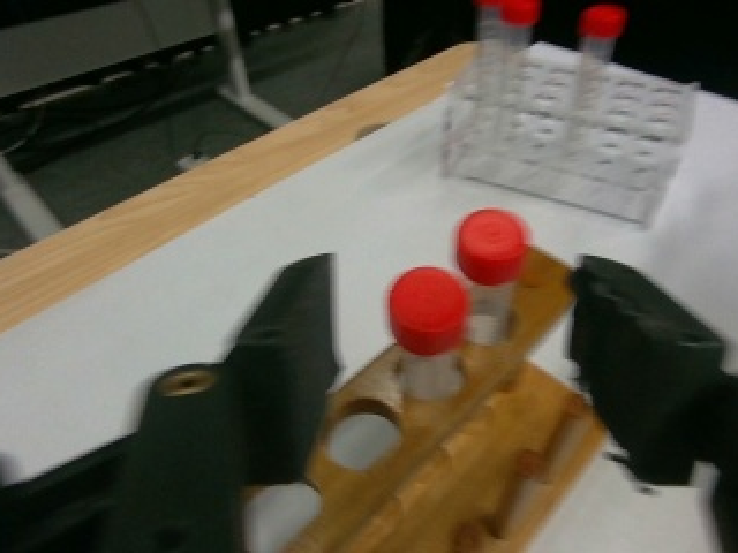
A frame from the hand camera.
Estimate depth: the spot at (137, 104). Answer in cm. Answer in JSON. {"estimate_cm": 183}
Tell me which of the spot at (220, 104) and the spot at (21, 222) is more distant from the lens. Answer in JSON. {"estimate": "spot at (220, 104)"}
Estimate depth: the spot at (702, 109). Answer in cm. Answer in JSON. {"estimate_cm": 44}
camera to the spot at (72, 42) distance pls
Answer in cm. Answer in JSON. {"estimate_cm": 141}
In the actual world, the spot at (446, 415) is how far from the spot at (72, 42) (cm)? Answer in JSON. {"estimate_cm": 165}
